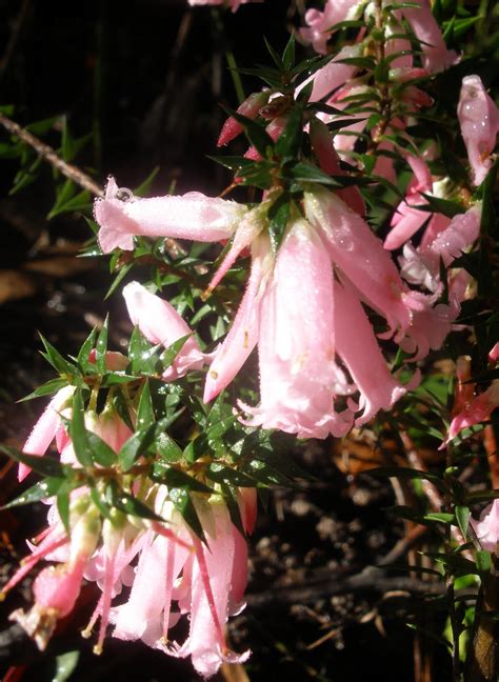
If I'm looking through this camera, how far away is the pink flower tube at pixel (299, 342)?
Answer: 109 mm
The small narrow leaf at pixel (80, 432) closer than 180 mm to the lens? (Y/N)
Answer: Y
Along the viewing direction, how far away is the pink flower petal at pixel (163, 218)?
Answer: 120 mm
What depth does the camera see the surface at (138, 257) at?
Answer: 146 mm
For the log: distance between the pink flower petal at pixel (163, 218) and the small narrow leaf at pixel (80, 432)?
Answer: 26 mm
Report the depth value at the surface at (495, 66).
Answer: 169 mm
